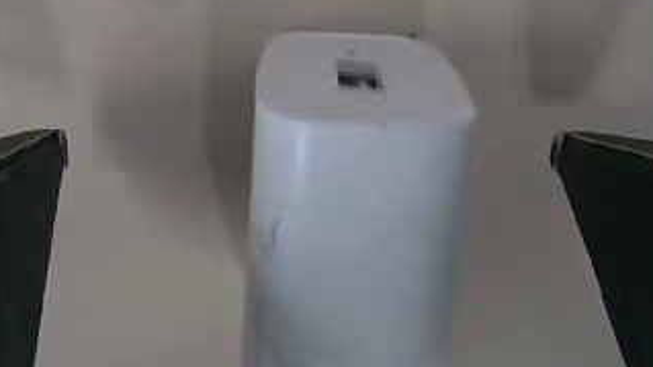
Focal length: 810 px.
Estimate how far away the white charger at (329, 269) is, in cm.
9.1
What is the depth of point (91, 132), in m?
0.122
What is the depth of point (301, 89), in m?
0.094
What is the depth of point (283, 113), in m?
0.088
